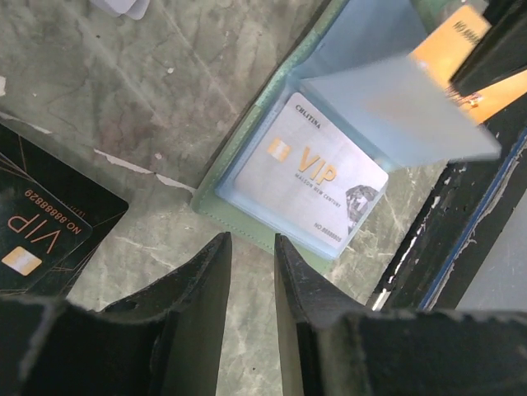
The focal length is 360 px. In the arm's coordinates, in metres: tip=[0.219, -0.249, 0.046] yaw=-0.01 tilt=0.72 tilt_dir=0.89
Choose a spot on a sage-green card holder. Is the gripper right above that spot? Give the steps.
Sage-green card holder: at (366, 30)
Going straight down, the gripper lands at: (223, 216)
Error right in the image ≈ 0.073 m
Error up in the image ≈ 0.087 m
Image right, in the arm's axes = (cos(yaw), sin(yaw)) = (cos(-0.01), sin(-0.01)) = (1.000, -0.010)
Image up, in the arm's axes = (-sin(yaw), cos(yaw)) = (0.010, 1.000)
Move = error right * image right + error up * image up = 0.073 * (1.000, -0.010) + 0.087 * (0.010, 1.000) = (0.074, 0.086) m
Goal = tip + move = (0.219, -0.249) + (0.074, 0.086) = (0.293, -0.163) m
Length of the move = sqrt(0.074^2 + 0.086^2) = 0.113 m
Lined up (within 0.02 m)? 0.113 >= 0.02, so no
